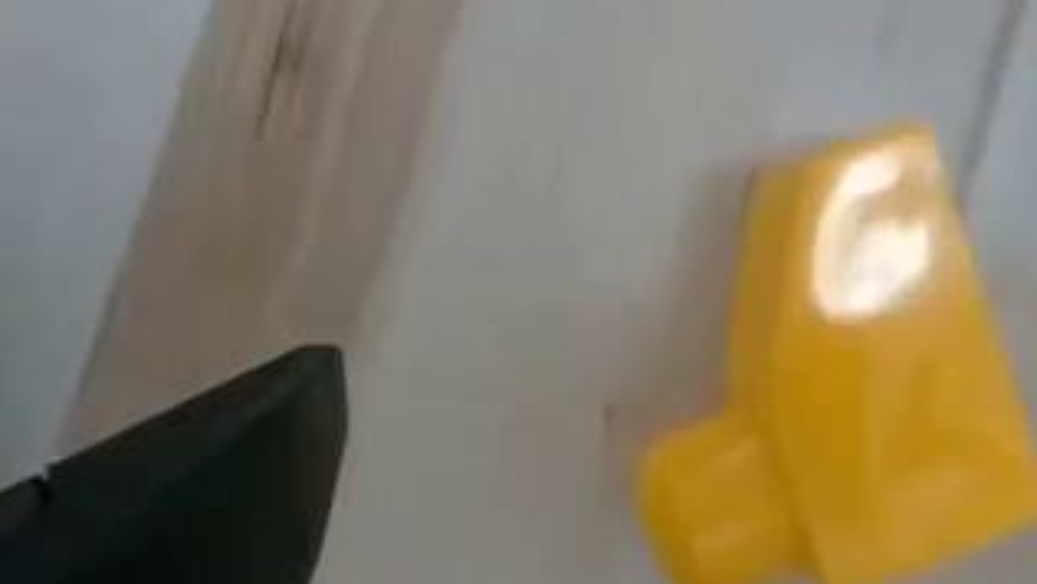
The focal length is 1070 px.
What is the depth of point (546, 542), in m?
0.18
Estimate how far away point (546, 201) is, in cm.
18.0
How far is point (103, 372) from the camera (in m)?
0.17
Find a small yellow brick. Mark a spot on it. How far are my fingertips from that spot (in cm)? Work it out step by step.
Where the fingertips would meet: at (722, 392), depth ≈ 10.9 cm
Small yellow brick: at (864, 405), depth ≈ 15.8 cm
Forward = object depth - fingertip depth = 15.8 - 10.9 = 4.9 cm
Right of the fingertips ≈ 2.6 cm
Down from the fingertips ≈ 1.0 cm
Total distance = √(forward² + right² + down²) = √(4.9² + 2.6² + 1.0²) = 5.6 cm
